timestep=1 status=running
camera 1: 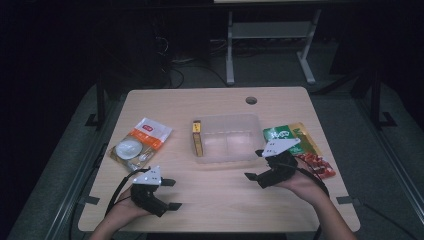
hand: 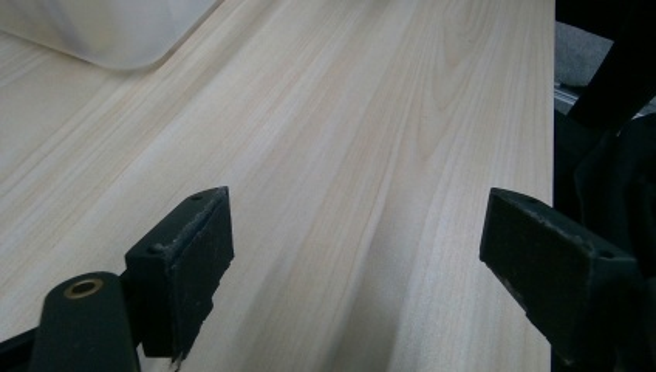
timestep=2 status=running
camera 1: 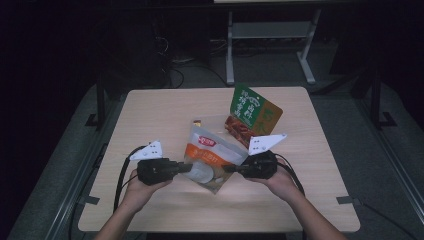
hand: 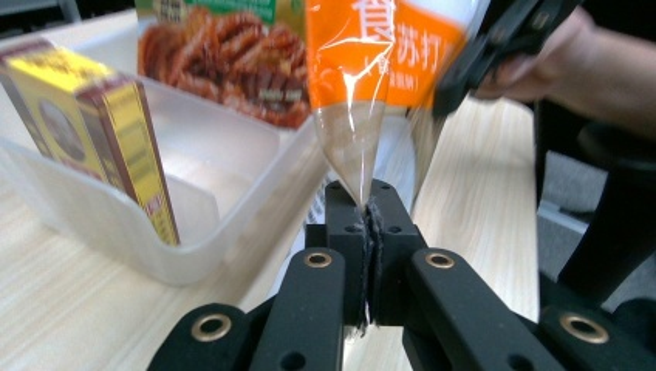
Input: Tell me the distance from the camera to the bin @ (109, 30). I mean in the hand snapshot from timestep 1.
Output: The distance between the lens and the bin @ (109, 30) is 14.5 centimetres.
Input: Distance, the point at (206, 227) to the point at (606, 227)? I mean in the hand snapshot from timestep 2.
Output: From the point at (206, 227) to the point at (606, 227) it is 44.6 centimetres.
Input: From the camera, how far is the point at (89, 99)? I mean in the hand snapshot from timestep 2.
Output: The image puts the point at (89, 99) at a depth of 12.9 centimetres.
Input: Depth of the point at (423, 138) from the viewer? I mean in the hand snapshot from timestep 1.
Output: From the look of it, the point at (423, 138) is 18.0 centimetres from the camera.
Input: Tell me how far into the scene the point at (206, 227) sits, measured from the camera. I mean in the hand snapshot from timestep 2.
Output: The z-distance from the camera to the point at (206, 227) is 20.5 centimetres.
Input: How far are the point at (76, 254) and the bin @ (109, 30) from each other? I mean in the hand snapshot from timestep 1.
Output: distance from the point at (76, 254) to the bin @ (109, 30) is roughly 9.6 centimetres
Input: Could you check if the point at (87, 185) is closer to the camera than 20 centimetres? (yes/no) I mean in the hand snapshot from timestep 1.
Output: Yes.
